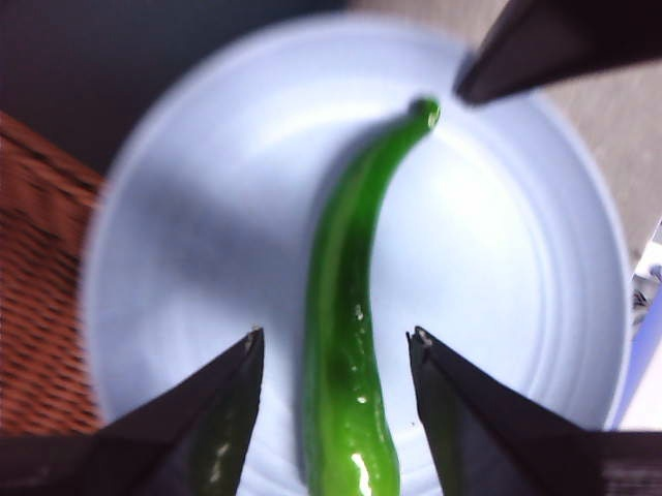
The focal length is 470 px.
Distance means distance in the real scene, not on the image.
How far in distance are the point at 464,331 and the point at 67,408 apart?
0.201 m

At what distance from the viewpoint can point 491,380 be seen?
9.8 cm

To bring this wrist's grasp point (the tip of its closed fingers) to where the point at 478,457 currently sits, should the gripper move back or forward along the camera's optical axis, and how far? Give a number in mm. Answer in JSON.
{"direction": "back", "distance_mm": 46}

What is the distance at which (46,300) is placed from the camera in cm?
24.0

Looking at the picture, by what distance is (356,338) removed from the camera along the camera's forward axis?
199mm

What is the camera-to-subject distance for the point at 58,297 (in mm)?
241

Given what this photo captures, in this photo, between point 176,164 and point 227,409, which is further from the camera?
point 176,164

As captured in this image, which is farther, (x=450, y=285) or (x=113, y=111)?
(x=113, y=111)

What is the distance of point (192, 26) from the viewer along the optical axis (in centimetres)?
26.4

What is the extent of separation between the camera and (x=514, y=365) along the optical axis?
0.760ft

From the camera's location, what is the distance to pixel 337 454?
0.193 metres

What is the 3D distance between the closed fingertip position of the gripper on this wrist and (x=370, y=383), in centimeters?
7.4

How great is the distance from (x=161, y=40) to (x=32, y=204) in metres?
0.112

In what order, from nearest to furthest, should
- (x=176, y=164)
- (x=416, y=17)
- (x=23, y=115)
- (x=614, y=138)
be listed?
(x=176, y=164) < (x=23, y=115) < (x=416, y=17) < (x=614, y=138)

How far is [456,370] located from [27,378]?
0.229 meters

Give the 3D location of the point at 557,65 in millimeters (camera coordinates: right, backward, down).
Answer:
(57, -124, -48)

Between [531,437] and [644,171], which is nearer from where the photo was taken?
[531,437]

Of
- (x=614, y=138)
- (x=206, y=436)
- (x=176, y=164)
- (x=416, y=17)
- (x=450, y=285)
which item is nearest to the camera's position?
(x=206, y=436)

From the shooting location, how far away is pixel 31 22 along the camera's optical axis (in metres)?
0.253

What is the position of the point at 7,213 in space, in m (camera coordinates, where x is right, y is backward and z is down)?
(-0.169, -0.241, -0.018)

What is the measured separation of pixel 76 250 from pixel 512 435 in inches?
9.18

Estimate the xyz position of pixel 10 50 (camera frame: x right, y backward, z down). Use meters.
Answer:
(-0.175, -0.249, -0.106)

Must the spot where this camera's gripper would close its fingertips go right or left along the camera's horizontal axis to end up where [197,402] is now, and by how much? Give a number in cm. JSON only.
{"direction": "left", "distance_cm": 2.7}

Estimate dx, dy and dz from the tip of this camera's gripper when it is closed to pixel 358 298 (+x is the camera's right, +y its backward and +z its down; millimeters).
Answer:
(8, -67, -6)

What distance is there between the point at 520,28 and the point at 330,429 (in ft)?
0.522

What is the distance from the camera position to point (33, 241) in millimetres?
241
